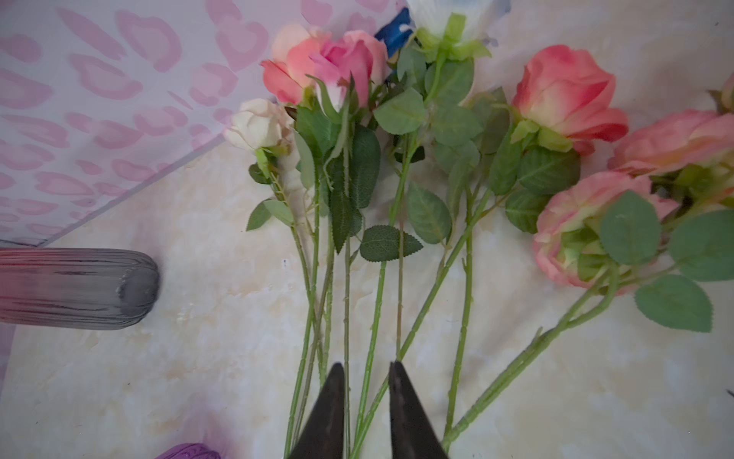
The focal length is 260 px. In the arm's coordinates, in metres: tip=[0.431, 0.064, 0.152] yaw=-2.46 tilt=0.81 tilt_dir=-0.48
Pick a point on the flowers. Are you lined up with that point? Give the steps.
Flowers: at (390, 242)
Going straight down, the gripper lands at: (427, 334)
Error right in the image ≈ -0.016 m
Error up in the image ≈ 0.069 m
Image right, in the arm's axes = (cos(yaw), sin(yaw)) = (cos(-2.46), sin(-2.46)) = (-0.777, -0.630)
Image up, in the arm's axes = (-sin(yaw), cos(yaw)) = (0.630, -0.777)
Move = error right * image right + error up * image up = -0.016 * (-0.777, -0.630) + 0.069 * (0.630, -0.777) = (0.056, -0.044) m
Goal = tip + move = (0.431, 0.064) + (0.056, -0.044) = (0.487, 0.020) m
Distance to move = sqrt(0.056^2 + (-0.044)^2) = 0.071 m
Lined up (within 0.02 m)? 0.071 >= 0.02, so no
